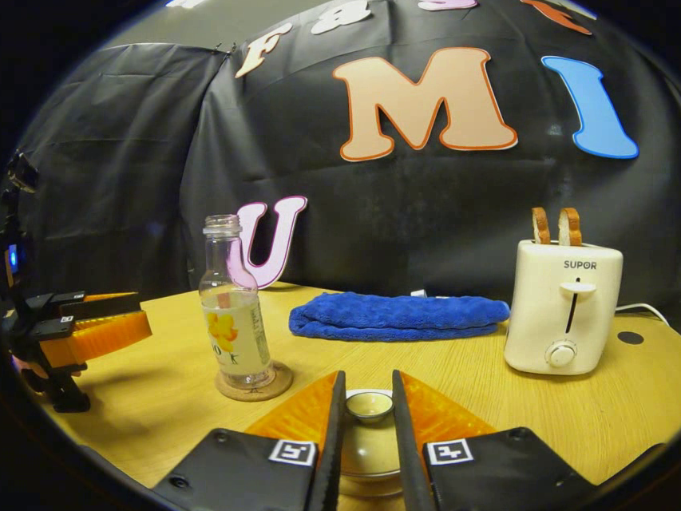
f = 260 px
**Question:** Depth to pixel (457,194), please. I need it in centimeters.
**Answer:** 47.8 cm

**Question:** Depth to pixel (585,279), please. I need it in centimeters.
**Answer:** 16.4 cm

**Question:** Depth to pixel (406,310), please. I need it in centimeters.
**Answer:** 41.5 cm

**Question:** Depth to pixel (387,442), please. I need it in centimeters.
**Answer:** 9.0 cm

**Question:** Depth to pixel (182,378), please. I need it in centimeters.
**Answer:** 24.9 cm

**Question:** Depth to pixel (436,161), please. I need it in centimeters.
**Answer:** 48.0 cm

